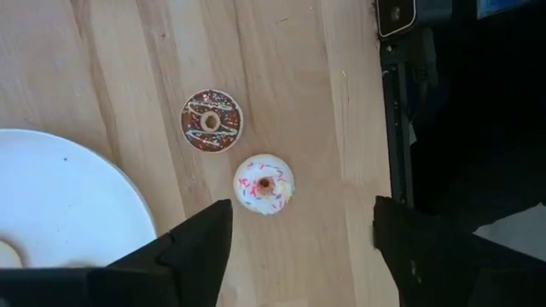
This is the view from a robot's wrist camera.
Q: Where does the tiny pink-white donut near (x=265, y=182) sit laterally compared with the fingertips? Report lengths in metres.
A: left by 0.018 metres
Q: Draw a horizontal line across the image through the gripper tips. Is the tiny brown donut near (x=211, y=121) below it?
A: no
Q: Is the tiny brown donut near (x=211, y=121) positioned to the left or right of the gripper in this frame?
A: left
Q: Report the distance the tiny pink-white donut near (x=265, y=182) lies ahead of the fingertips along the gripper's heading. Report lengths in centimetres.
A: approximately 10.9 centimetres
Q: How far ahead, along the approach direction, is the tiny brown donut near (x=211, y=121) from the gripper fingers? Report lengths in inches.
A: approximately 4.2 inches
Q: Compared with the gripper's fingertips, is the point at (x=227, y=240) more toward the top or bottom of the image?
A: bottom
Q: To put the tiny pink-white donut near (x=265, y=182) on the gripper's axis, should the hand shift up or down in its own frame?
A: down
